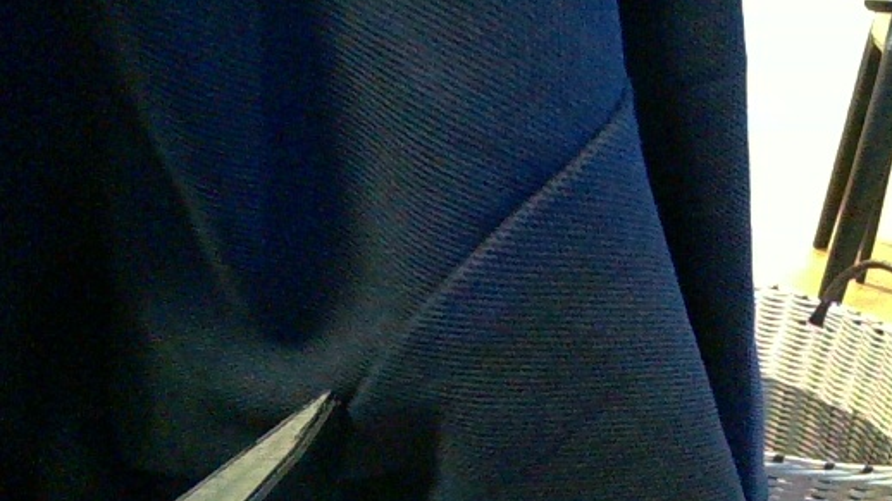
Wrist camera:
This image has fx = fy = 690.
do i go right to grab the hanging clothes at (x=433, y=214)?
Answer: No.
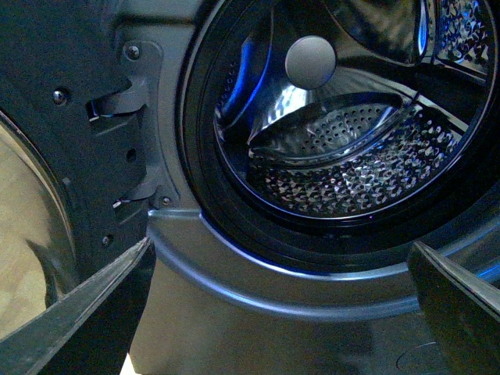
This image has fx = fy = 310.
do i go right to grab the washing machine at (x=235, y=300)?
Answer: No.
